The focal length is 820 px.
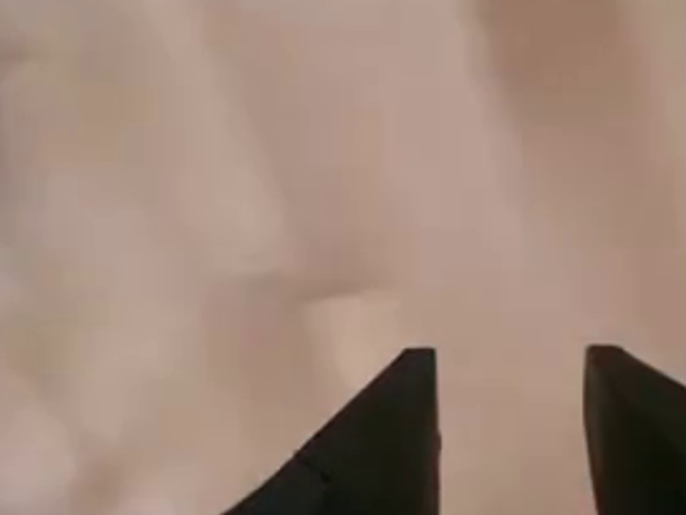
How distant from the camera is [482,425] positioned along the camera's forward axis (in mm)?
311

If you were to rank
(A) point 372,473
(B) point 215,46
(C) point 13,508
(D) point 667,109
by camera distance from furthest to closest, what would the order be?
1. (C) point 13,508
2. (B) point 215,46
3. (D) point 667,109
4. (A) point 372,473

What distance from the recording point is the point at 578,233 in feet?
0.87

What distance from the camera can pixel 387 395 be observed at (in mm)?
89

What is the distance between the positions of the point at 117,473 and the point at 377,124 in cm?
23.0

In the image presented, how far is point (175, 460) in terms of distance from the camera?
1.270 feet

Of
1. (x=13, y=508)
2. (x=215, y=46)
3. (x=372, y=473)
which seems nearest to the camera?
(x=372, y=473)

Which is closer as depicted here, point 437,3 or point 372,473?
point 372,473

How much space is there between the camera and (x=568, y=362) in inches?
11.21

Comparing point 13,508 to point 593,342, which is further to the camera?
point 13,508

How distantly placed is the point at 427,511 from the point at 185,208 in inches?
9.83

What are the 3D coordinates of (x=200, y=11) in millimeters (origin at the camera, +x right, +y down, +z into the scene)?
(-48, -85, 290)

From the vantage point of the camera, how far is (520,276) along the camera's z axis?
0.918 feet

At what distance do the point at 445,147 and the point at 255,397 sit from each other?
5.61 inches

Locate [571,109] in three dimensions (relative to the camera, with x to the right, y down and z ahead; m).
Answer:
(0.072, -0.046, 0.250)

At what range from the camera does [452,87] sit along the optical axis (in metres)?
0.26

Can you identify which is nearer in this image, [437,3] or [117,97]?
[437,3]

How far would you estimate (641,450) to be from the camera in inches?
3.17

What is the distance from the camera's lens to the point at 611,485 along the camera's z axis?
0.299 ft

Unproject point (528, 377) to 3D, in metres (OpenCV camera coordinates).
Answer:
(0.068, 0.044, 0.294)

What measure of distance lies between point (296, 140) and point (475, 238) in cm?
7.2

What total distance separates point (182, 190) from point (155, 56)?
0.05 meters
